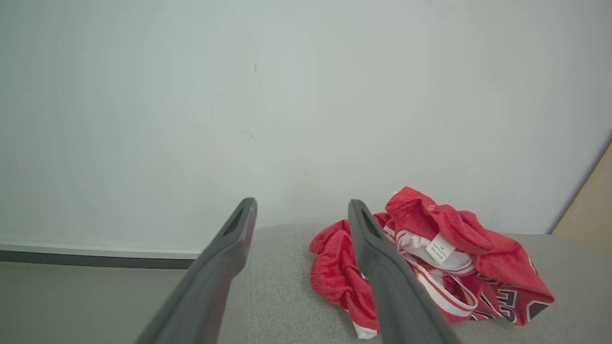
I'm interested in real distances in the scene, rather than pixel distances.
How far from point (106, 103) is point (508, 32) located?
1008 millimetres

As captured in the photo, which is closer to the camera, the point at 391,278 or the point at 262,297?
the point at 391,278

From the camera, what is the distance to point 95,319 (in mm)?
521

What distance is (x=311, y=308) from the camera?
0.919 ft

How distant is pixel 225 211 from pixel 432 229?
54.3 cm

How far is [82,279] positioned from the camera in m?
0.60

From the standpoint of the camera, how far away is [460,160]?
749 mm

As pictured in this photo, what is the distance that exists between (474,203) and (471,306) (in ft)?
2.45

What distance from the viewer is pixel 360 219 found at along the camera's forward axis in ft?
0.31

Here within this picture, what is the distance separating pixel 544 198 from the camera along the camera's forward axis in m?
0.93

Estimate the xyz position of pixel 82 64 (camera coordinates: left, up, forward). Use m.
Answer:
(0.453, 0.257, 0.452)

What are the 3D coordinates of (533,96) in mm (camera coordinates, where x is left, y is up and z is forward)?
(-713, 294, 693)

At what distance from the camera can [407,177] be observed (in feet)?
2.42

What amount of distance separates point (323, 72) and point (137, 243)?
680 millimetres

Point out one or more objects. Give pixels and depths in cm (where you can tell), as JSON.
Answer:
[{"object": "light-grey seat", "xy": [287, 281], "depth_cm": 31.6}, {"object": "tan panel", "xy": [593, 201]}, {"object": "red clothing", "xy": [431, 258], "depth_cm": 26.9}]

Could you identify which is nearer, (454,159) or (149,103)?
(149,103)

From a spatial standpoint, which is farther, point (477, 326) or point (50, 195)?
point (50, 195)

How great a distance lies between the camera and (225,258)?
0.260ft
